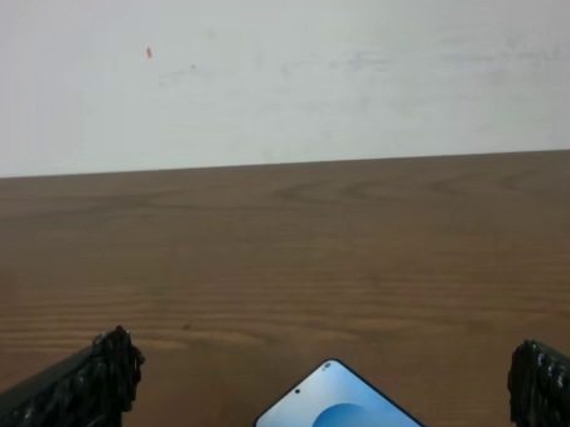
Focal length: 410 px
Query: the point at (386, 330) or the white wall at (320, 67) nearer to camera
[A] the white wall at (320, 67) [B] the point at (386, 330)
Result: [B] the point at (386, 330)
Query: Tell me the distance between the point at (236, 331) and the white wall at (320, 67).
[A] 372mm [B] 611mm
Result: [A] 372mm
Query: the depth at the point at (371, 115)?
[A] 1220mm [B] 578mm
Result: [B] 578mm
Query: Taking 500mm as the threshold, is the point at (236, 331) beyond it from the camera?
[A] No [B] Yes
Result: [A] No
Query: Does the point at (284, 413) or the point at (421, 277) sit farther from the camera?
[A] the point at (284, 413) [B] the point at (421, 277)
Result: [B] the point at (421, 277)
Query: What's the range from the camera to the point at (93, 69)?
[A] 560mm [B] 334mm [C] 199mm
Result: [A] 560mm
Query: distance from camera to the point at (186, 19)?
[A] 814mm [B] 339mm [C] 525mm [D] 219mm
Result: [C] 525mm
